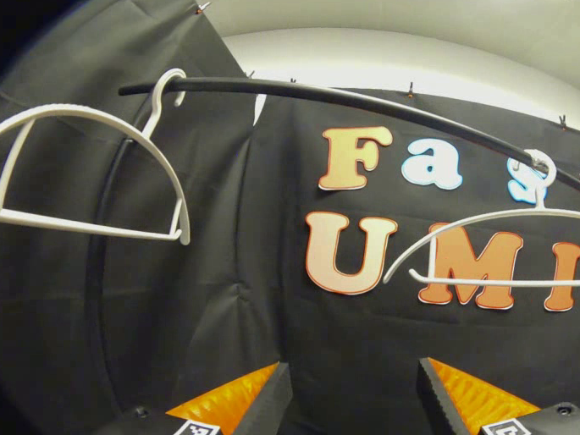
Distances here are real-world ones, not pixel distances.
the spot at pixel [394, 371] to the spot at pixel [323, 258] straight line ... 55.3 centimetres
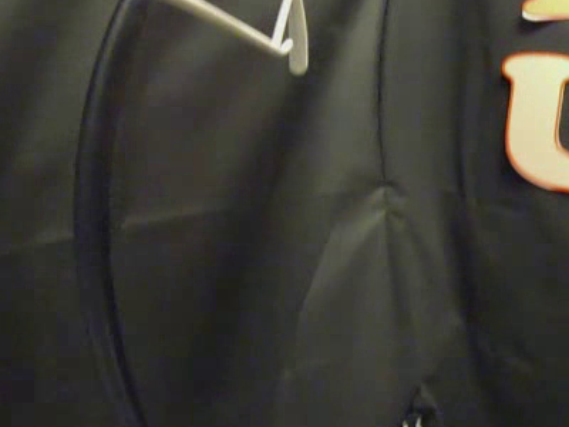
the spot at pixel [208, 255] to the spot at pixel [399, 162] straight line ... 50.8 centimetres
